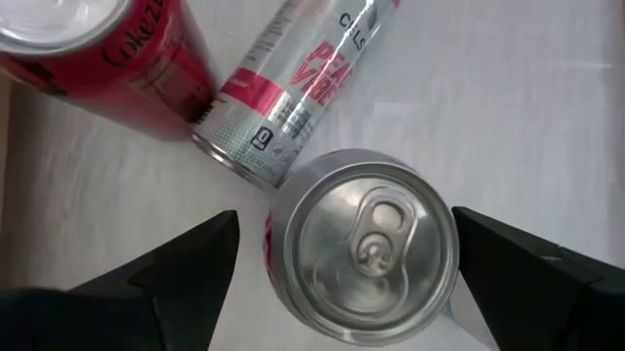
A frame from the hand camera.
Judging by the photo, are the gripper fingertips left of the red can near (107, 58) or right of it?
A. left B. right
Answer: B
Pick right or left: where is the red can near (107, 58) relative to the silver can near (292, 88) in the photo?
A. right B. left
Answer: B
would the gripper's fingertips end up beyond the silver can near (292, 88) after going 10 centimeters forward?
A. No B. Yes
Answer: B
